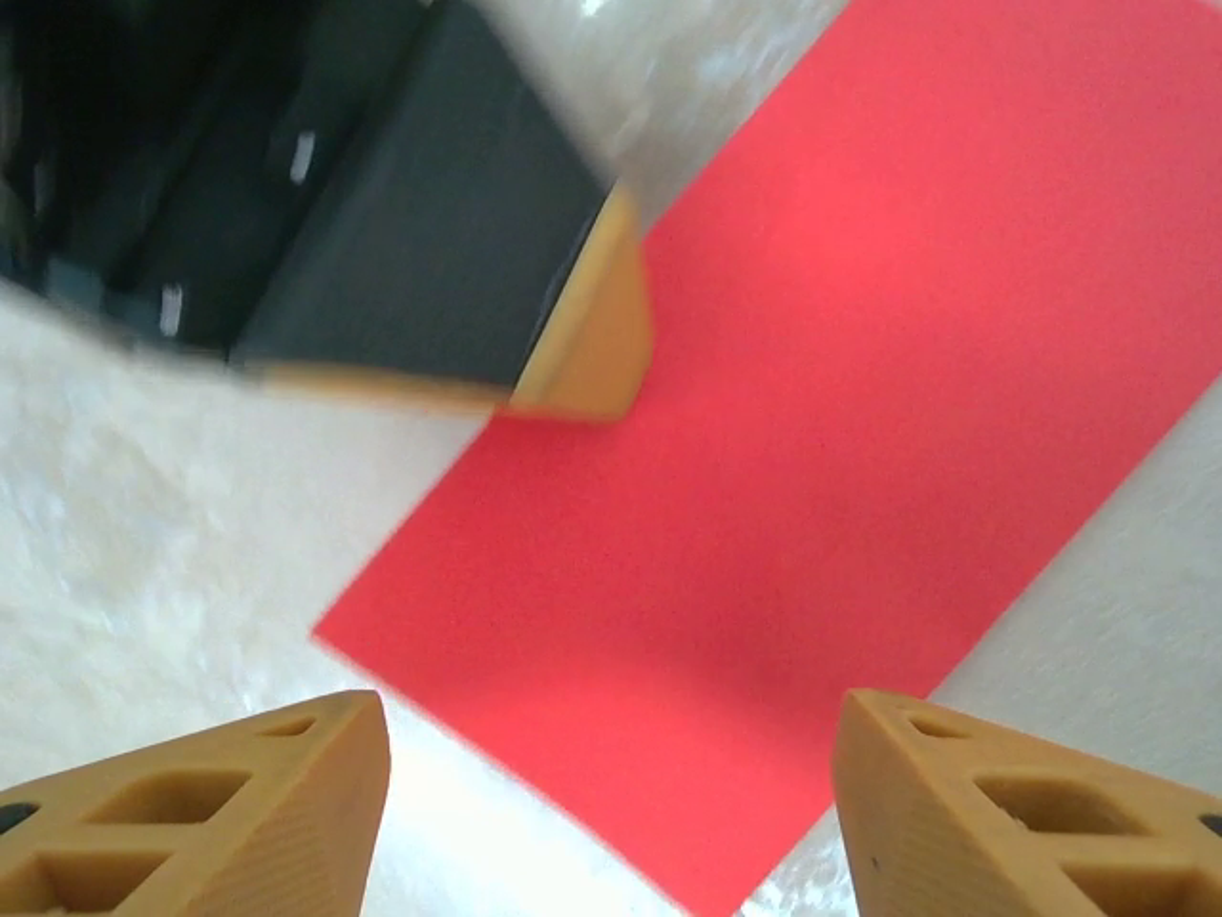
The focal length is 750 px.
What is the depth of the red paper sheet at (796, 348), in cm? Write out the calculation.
True size: about 10.8 cm
Edges: (658, 228), (1045, 564)
Size in pixels = sqrt((1045 - 658)^2 + (564 - 228)^2) = 513 px
Depth = focal length * true size / size in pixels = 750 * 10.8 / 513 = 15.8 cm
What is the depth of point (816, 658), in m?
0.153
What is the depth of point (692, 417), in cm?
16.6
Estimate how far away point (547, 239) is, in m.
0.108
